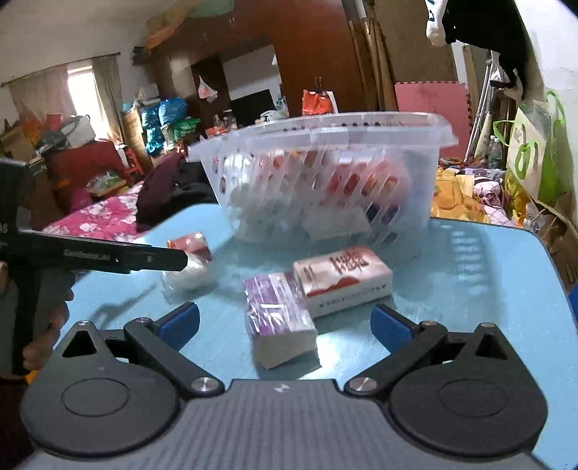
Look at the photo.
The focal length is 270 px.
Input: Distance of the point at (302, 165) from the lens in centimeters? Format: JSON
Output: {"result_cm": 22.9}
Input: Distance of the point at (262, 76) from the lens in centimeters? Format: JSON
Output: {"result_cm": 271.2}
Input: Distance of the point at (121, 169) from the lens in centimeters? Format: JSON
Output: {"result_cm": 270.0}
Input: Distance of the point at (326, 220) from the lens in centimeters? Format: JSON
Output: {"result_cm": 25.5}
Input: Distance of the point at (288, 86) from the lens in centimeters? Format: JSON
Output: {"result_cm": 223.2}
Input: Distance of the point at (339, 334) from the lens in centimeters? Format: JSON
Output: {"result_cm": 18.3}
